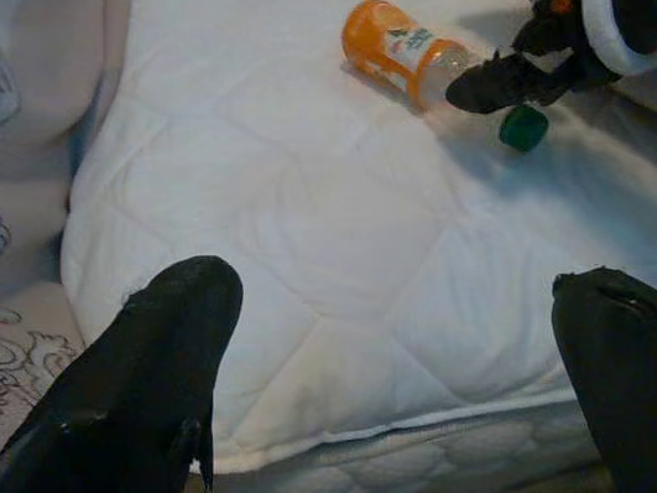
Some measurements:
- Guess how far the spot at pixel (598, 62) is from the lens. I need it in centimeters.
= 25.7
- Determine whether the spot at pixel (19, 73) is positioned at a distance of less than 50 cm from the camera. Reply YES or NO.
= YES
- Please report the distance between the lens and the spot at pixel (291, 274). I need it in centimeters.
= 32.3
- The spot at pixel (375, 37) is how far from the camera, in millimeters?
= 387
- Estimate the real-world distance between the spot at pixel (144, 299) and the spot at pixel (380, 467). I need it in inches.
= 12.3
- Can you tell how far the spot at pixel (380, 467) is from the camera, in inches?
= 13.8
